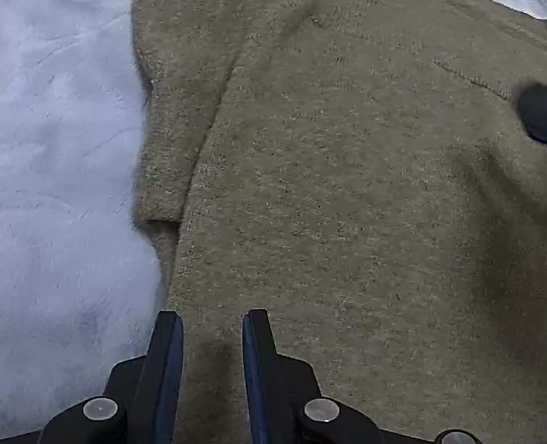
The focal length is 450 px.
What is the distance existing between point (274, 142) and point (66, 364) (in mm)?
118

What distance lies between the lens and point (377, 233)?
18.2 cm

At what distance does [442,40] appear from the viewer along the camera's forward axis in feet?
0.79

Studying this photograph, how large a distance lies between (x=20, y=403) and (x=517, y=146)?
0.851 ft

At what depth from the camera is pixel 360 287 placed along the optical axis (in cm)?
17.3

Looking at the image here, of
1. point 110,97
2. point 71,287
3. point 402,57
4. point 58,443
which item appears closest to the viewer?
point 58,443

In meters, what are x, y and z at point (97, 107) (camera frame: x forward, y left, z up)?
(0.175, 0.074, 0.049)

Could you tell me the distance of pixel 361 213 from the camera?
182 mm

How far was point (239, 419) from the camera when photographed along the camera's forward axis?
147 millimetres

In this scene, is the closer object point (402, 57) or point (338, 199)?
point (338, 199)

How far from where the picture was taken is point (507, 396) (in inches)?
6.97

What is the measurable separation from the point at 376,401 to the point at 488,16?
274mm

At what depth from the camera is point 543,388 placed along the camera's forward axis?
0.18 metres

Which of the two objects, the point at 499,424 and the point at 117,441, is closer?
the point at 117,441

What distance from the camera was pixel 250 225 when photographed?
167 millimetres

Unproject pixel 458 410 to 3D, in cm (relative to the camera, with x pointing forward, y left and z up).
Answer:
(16.8, -8.1, -8.0)

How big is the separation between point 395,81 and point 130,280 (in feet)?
0.51

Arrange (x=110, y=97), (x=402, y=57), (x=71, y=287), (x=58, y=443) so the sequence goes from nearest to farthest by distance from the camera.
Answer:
(x=58, y=443), (x=71, y=287), (x=110, y=97), (x=402, y=57)

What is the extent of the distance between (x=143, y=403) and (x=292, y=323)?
0.09 metres

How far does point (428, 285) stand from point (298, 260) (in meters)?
0.06

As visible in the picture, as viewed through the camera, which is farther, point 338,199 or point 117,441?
point 338,199

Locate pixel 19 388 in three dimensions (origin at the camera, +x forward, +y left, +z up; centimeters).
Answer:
(13.3, 8.8, -6.1)

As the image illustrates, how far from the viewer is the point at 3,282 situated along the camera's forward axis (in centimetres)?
14.2
